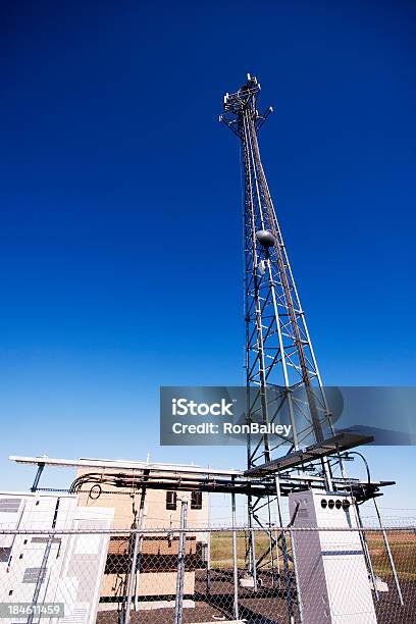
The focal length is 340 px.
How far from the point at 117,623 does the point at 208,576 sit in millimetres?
4785

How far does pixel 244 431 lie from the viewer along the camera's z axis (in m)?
16.3

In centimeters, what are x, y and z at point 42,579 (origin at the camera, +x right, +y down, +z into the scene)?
(-335, 541, 695)

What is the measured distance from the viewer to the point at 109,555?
1194 centimetres

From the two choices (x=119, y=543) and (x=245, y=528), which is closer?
(x=245, y=528)

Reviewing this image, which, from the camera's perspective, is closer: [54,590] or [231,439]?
[54,590]

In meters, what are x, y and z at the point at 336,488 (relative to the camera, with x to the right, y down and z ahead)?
(4.87, 6.68, 12.99)

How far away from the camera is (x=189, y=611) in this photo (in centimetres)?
1035

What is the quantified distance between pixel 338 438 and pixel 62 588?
702 centimetres

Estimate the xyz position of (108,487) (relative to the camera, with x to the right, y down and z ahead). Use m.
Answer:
(-3.73, 6.61, 12.93)

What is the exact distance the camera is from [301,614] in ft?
20.8

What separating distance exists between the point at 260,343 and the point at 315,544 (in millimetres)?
10224

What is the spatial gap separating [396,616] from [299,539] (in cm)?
442

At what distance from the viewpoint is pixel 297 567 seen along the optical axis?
23.9 ft

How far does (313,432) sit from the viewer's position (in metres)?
13.9

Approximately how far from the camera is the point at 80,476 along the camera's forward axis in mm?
11422

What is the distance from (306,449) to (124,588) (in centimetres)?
797

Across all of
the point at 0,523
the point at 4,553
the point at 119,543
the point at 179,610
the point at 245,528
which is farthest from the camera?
the point at 119,543

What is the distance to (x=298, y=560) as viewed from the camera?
24.0 ft

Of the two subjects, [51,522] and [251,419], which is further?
[251,419]

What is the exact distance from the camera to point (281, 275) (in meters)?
17.7

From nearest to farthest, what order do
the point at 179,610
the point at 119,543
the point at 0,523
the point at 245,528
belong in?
the point at 245,528 < the point at 179,610 < the point at 0,523 < the point at 119,543

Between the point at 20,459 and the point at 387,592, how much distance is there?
13344 mm
